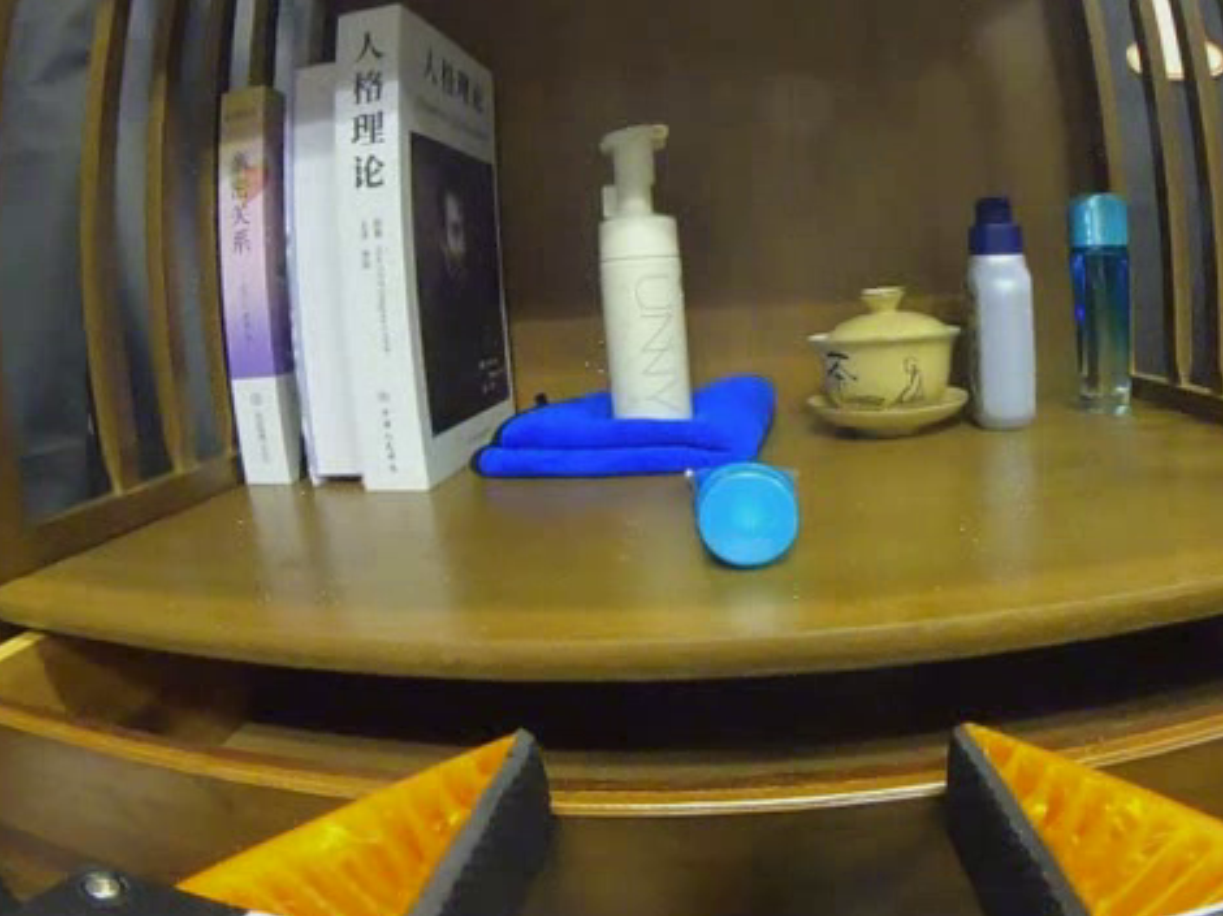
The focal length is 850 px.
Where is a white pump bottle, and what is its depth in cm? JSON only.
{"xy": [641, 290], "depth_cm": 44.0}
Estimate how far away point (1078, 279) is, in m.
0.46
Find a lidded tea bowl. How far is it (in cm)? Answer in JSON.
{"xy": [888, 360], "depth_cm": 42.9}
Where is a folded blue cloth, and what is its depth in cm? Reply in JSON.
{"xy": [628, 438], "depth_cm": 40.8}
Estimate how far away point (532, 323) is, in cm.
55.0
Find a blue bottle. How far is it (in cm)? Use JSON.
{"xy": [1102, 303], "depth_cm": 45.5}
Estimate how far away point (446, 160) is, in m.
0.42
